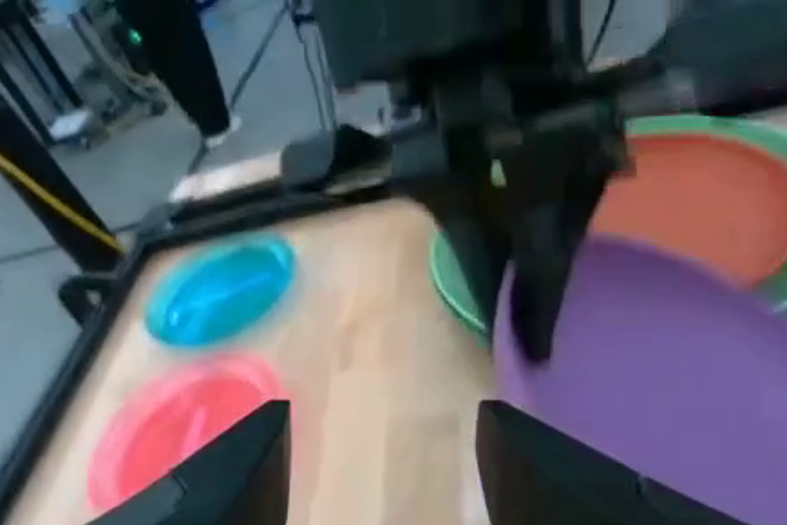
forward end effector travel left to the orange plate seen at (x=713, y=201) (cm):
29
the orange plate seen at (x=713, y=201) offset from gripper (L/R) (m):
0.23 to the right
